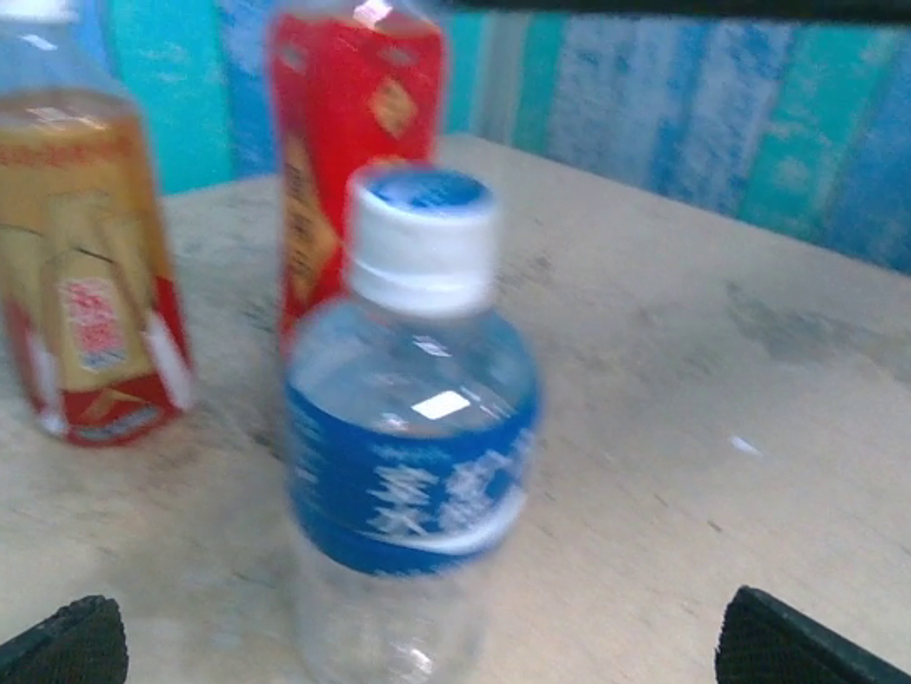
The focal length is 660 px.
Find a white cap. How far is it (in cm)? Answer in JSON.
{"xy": [425, 221], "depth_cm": 12.2}
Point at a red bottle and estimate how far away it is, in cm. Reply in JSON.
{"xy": [358, 67], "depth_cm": 23.2}
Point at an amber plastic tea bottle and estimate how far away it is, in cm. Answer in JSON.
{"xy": [50, 141], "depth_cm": 21.7}
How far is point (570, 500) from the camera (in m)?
0.291
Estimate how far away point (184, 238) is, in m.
0.479
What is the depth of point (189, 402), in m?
0.314
